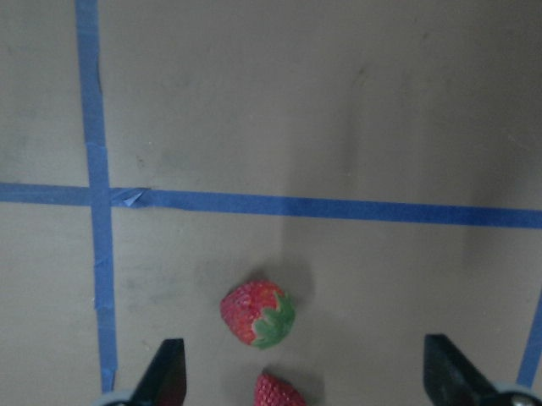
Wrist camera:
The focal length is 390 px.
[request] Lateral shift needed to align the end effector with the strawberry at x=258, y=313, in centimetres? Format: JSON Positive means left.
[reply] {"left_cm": 1.9}
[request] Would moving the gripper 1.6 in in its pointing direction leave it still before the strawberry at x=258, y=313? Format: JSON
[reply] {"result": false}
